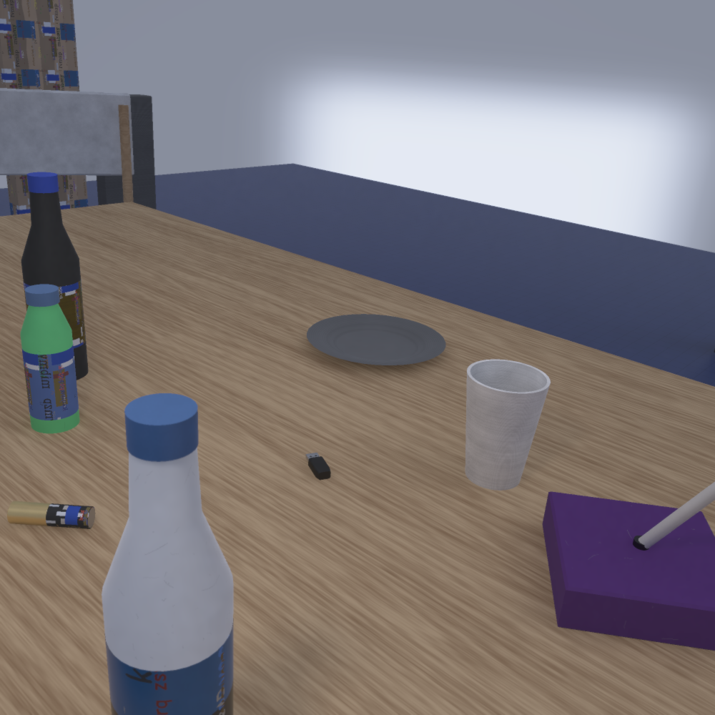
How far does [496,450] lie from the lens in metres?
0.679

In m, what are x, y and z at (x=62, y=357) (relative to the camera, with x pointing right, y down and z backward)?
(-0.288, 0.000, -0.721)

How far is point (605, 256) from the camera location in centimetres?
425.9

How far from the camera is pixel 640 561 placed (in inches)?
21.78

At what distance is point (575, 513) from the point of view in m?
0.606

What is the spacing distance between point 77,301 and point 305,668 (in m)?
0.520

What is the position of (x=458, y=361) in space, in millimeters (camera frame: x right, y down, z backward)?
(135, 5, -988)

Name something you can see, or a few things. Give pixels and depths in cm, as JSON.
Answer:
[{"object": "bottle", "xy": [48, 362], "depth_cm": 71.5}, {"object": "plate", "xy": [376, 339], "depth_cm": 103.0}]

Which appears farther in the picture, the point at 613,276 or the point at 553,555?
the point at 613,276

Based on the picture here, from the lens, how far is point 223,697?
0.360 meters

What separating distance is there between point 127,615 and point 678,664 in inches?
15.17

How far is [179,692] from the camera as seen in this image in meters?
0.337

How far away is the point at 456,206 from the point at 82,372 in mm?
4726

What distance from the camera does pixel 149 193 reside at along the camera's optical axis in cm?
387.5

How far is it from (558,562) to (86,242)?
3.787 ft

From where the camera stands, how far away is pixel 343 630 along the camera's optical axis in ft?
1.702

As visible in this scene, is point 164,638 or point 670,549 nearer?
point 164,638

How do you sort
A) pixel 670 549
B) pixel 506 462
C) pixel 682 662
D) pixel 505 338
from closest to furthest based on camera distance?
pixel 682 662, pixel 670 549, pixel 506 462, pixel 505 338
